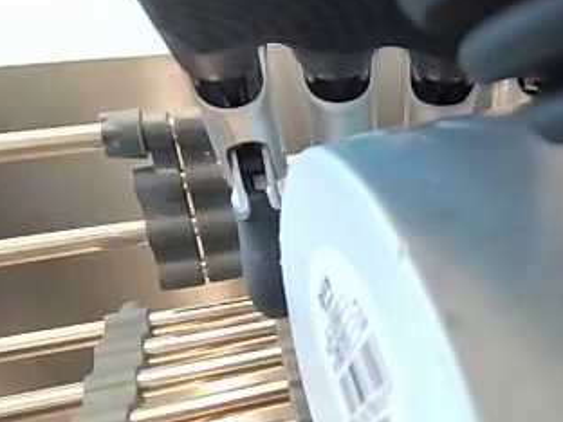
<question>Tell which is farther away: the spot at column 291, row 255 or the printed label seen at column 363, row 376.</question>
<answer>the spot at column 291, row 255</answer>
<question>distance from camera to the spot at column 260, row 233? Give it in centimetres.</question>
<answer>15.3 centimetres, roughly.</answer>
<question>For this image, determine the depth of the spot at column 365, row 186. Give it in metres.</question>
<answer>That's 0.073 metres.</answer>
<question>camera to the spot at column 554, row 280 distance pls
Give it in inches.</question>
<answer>I'd estimate 2.4 inches.</answer>
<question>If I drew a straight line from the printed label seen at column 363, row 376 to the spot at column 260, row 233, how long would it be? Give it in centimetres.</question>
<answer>Around 7.6 centimetres.</answer>
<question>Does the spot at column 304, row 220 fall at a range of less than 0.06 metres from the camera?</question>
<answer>No</answer>
